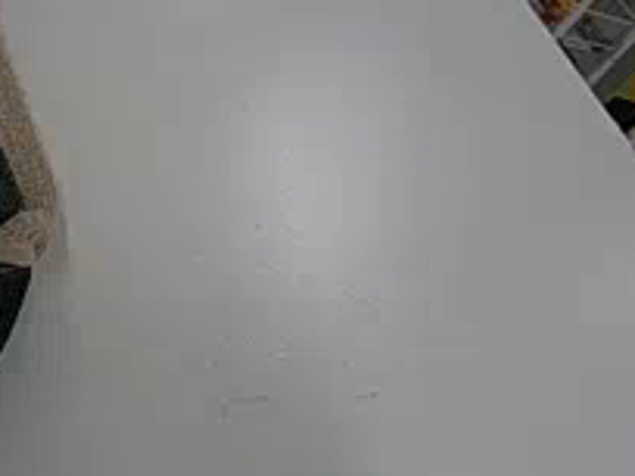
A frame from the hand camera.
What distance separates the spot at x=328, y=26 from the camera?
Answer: 363 millimeters
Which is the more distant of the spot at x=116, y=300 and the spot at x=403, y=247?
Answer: The spot at x=403, y=247
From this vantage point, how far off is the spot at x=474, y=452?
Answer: 238 millimeters
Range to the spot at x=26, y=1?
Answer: 266 millimeters
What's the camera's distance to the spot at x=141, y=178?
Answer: 239 millimeters
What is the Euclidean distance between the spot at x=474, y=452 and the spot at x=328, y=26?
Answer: 230 millimeters
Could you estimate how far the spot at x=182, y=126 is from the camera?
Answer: 265 millimeters
